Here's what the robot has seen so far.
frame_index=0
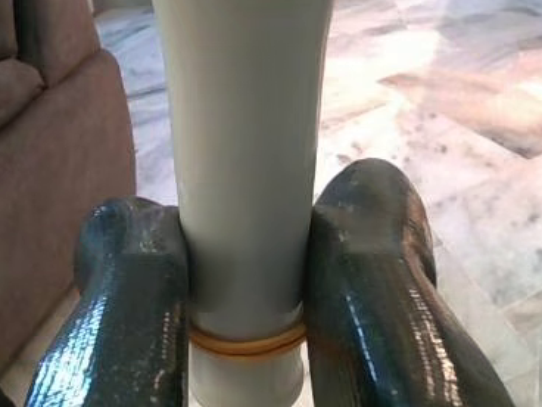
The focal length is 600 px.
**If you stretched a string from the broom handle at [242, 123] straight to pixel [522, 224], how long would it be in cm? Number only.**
128.5

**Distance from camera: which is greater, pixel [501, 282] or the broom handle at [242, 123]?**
pixel [501, 282]

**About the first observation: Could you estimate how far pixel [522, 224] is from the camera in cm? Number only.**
125.9

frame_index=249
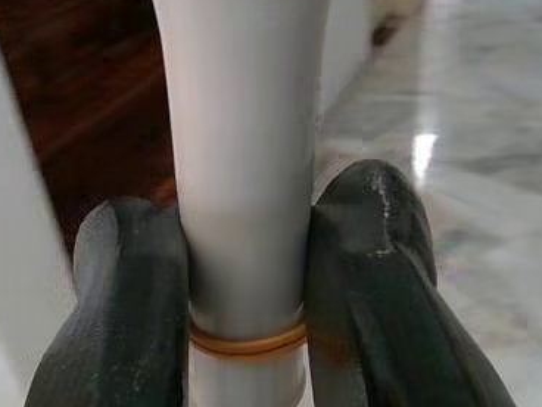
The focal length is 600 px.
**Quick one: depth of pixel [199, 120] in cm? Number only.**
7.7

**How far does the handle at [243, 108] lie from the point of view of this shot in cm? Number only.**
7.4

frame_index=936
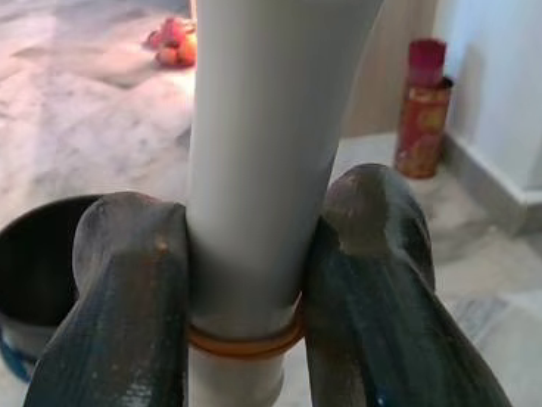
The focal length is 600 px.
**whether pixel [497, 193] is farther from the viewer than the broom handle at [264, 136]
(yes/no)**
Yes.

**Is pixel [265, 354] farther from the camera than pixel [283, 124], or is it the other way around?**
pixel [265, 354]

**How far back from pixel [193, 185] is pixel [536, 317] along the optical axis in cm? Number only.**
102.6

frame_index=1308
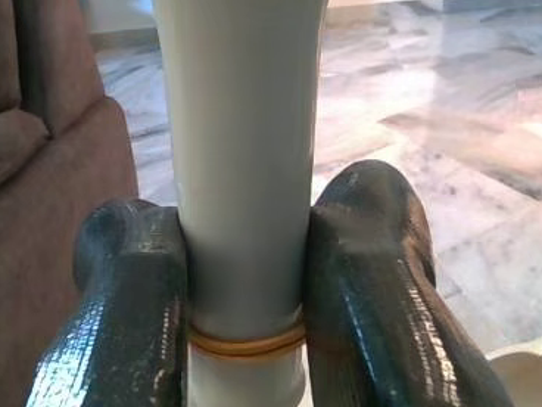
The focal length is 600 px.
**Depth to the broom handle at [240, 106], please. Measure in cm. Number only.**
7.6

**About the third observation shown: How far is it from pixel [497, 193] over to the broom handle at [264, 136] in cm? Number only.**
131.4

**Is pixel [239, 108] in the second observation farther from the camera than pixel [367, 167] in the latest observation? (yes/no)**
No.

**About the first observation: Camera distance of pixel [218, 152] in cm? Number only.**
7.9

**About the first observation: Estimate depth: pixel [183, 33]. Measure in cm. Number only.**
7.0

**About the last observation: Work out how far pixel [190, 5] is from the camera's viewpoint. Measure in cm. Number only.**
6.9

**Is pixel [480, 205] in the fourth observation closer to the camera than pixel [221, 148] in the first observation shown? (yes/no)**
No.

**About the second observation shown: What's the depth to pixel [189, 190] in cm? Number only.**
8.4

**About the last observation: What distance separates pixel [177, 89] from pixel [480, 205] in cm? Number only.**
142.4

